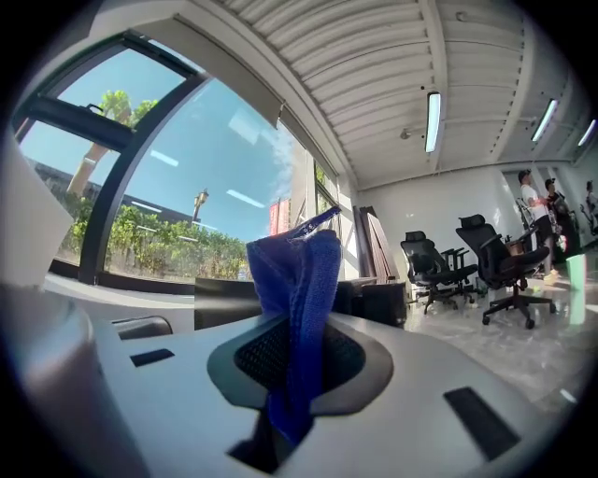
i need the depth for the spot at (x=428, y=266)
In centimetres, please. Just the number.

168.4

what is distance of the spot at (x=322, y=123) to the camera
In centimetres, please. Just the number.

181.3

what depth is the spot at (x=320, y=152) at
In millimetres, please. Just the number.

2206

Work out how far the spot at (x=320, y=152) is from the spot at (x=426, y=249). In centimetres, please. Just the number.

238.7

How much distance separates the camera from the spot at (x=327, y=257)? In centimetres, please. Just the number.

8.3

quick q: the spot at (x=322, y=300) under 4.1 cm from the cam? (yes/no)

No

